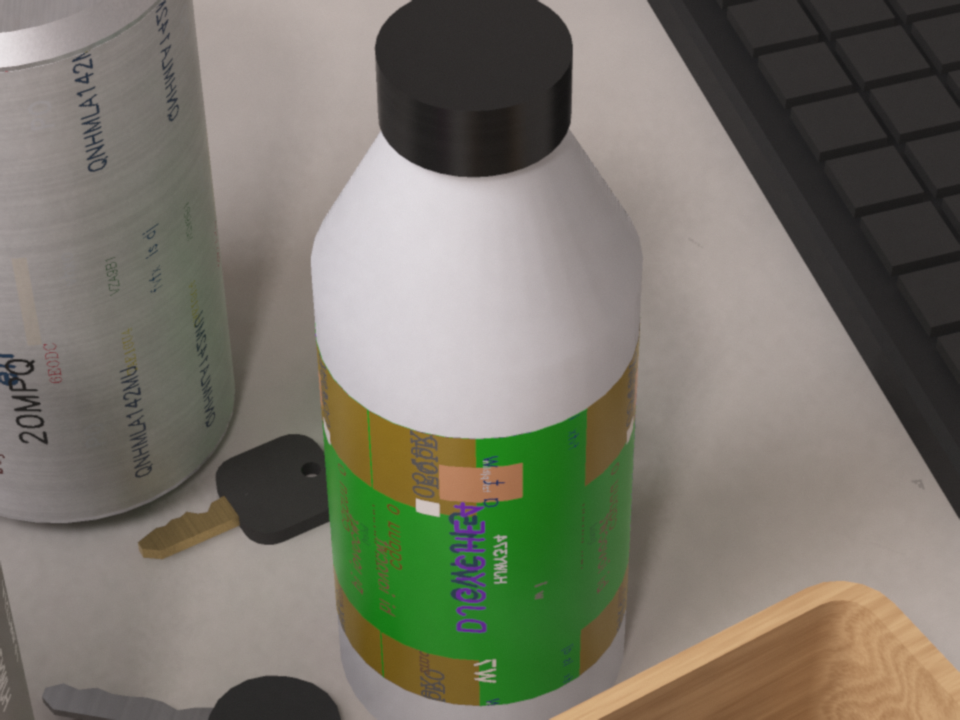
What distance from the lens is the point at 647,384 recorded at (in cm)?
54.4

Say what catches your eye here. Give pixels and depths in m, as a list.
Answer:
- key [255,499]: 0.518 m

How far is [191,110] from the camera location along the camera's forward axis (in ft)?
1.545

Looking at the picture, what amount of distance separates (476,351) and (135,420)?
11.5 cm

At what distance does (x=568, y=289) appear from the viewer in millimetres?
407

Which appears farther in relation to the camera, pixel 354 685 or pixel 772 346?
pixel 772 346

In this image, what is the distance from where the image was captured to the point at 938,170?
56.4 cm

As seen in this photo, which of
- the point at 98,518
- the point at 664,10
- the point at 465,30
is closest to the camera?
the point at 465,30

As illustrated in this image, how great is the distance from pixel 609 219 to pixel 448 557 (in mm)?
65

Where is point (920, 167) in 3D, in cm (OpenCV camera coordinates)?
(9.5, -4.2, 56.6)

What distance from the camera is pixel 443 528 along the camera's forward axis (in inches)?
17.08

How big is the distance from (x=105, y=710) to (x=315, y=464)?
0.231 ft

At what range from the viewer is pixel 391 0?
0.636 m

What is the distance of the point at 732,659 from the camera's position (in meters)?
0.407

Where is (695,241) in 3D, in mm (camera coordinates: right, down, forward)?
(47, -26, 574)

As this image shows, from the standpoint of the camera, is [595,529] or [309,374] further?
[309,374]

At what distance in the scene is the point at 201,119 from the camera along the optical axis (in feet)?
1.573

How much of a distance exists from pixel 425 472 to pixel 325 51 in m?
0.219
